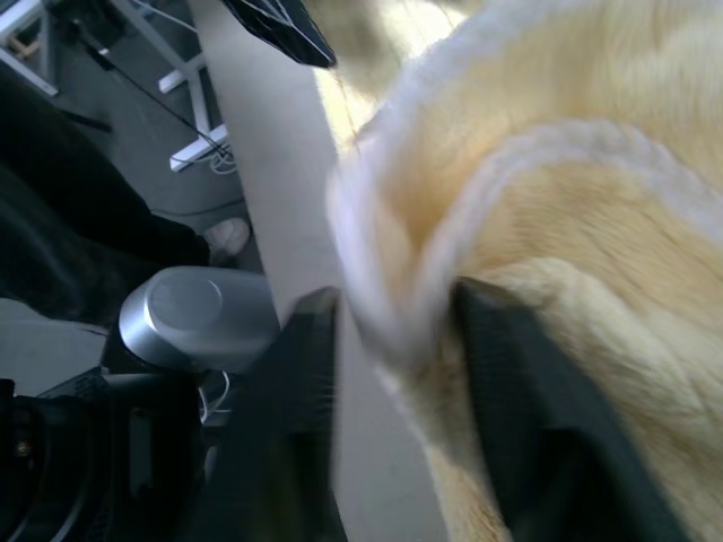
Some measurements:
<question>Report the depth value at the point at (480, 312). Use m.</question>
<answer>Around 0.080 m.</answer>
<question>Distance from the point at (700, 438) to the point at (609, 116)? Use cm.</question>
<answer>Estimated: 6.8 cm.</answer>
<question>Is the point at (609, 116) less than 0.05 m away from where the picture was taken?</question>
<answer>No</answer>
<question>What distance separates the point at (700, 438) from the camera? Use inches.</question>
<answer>About 3.2 in.</answer>
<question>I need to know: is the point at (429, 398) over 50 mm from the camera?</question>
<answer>Yes</answer>
